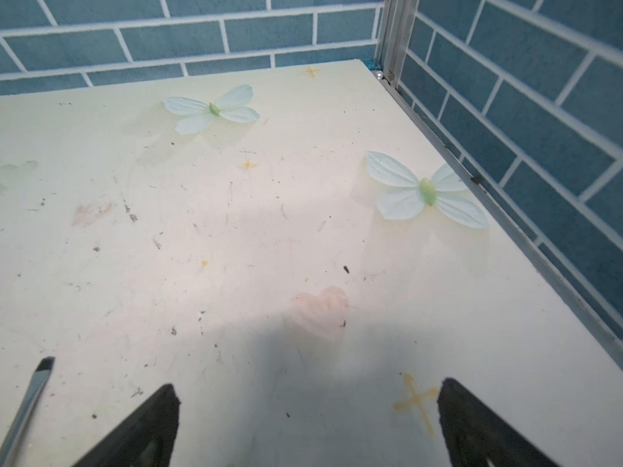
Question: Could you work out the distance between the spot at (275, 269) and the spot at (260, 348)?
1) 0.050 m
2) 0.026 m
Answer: 1

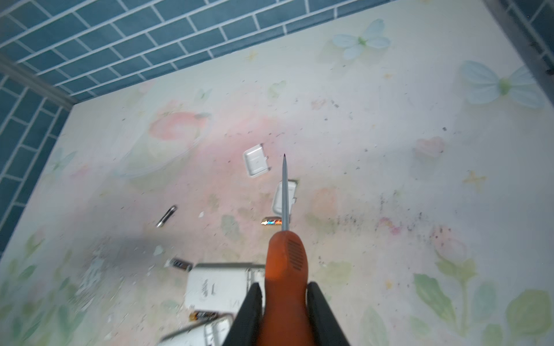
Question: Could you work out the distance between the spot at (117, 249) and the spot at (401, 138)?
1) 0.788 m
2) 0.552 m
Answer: 2

